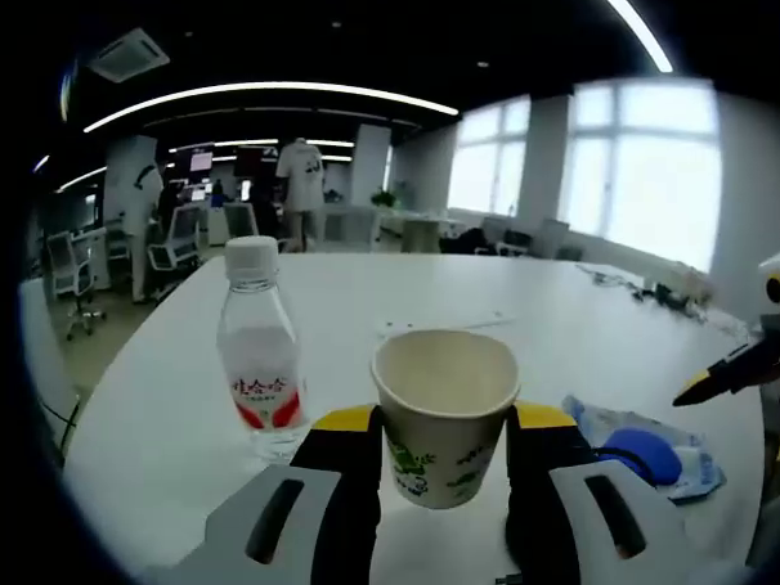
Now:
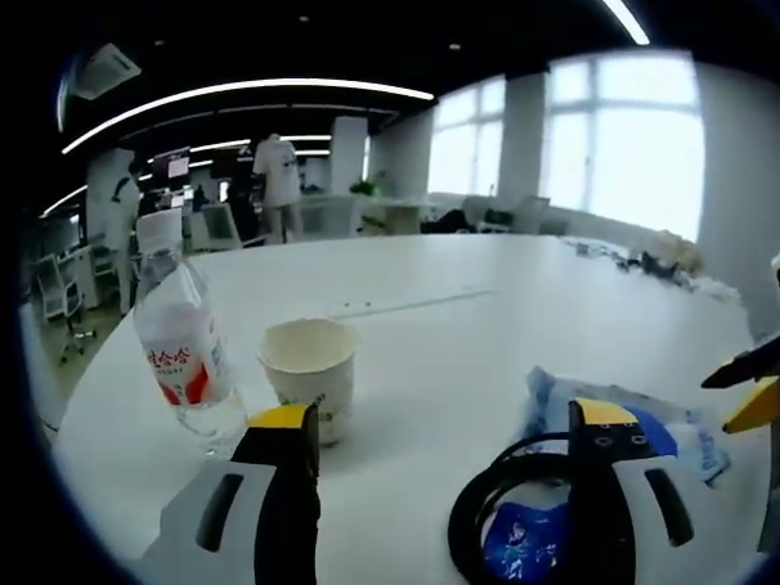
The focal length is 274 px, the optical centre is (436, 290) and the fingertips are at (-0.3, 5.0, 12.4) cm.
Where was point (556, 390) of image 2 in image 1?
[585, 415]
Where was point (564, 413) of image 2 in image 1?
[591, 434]
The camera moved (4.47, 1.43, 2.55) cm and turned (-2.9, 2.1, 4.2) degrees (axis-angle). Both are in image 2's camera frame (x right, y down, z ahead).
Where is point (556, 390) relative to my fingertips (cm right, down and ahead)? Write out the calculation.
Same point in image 1: (585, 415)
Lens distortion: too large to triangulate
Estimated depth ≈ 22.7 cm
Right of the camera ≈ 11.3 cm
Down from the camera ≈ 9.4 cm
Offset = (right, down, depth) − fingertips = (11.3, 9.4, 22.7) − (-0.3, 5.0, 12.4) = (11.6, 4.4, 10.3) cm
Between the fingers? no
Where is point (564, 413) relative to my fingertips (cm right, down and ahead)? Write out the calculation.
Same point in image 1: (591, 434)
Lens distortion: too large to triangulate
Estimated depth ≈ 20.4 cm
Right of the camera ≈ 11.2 cm
Down from the camera ≈ 10.8 cm
Offset = (right, down, depth) − fingertips = (11.2, 10.8, 20.4) − (-0.3, 5.0, 12.4) = (11.5, 5.8, 8.0) cm
Between the fingers? no
